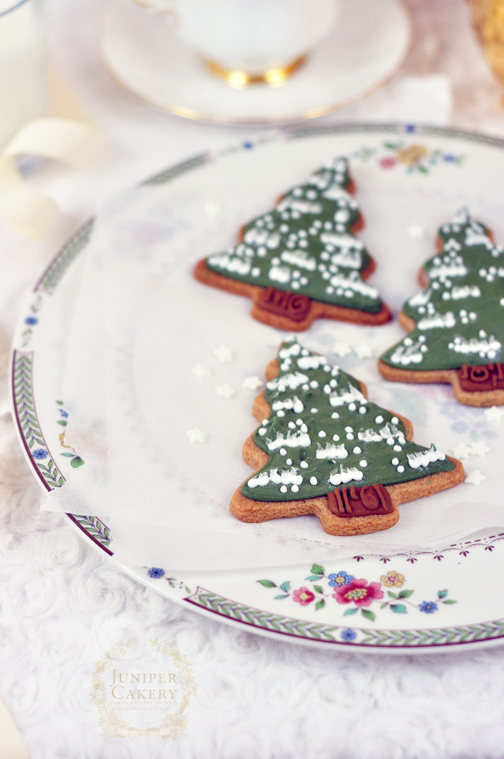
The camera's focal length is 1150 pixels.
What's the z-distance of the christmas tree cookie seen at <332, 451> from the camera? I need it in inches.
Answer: approx. 15.4 inches
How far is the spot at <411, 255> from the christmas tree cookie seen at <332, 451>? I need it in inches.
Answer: approx. 4.5 inches
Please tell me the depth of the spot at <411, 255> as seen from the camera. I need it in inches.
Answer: approx. 18.6 inches
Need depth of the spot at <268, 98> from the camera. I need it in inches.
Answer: approx. 21.1 inches
